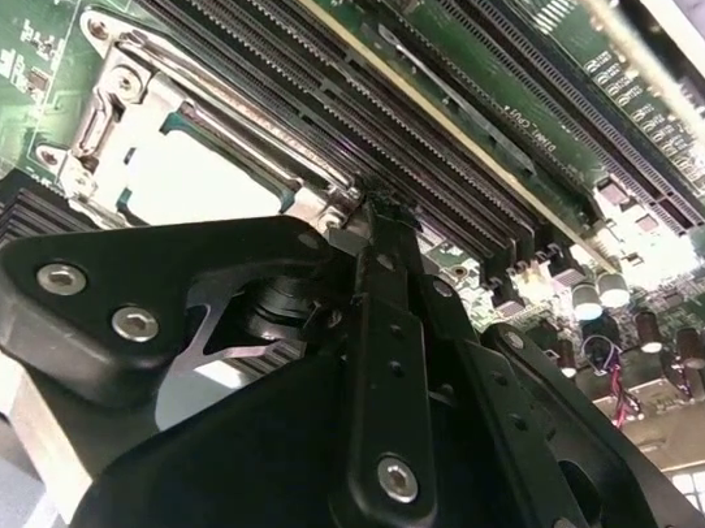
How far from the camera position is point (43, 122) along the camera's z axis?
15.7cm

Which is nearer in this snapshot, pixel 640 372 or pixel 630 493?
pixel 630 493

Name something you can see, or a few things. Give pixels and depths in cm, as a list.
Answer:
- cpu [199, 177]: 15.1 cm

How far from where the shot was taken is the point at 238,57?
0.128 m

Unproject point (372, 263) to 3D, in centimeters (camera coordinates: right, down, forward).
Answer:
(0.5, 0.0, 11.8)

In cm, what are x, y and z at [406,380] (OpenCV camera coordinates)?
(0.8, 1.8, 8.0)

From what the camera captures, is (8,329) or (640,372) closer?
(8,329)

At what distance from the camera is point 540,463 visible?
7.6cm

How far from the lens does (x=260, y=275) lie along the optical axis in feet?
0.333

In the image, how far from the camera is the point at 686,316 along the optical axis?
0.545 feet

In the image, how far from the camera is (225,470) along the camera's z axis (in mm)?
61

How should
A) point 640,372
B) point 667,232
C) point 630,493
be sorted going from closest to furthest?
point 630,493 → point 667,232 → point 640,372

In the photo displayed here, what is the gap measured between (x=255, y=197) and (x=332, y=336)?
0.217 ft

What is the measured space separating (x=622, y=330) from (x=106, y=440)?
166mm

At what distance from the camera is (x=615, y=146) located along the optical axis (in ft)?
0.387

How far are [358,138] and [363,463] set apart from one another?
9.6 centimetres

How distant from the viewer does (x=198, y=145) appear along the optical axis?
143 mm

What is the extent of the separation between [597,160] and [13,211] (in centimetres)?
19.0
